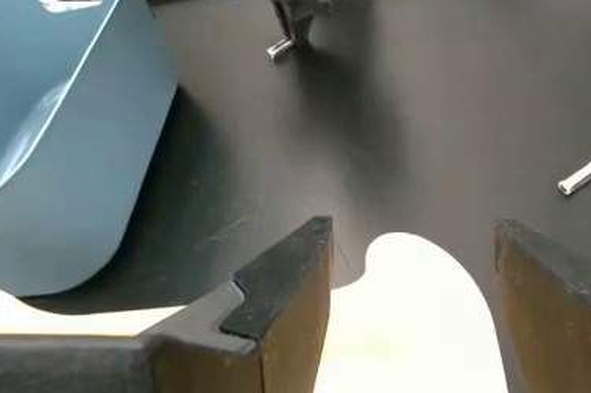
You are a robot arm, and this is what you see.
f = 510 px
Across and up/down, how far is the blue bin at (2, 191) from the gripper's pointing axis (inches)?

left 8.4 and down 2.2

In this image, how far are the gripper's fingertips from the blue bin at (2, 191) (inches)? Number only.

10.7

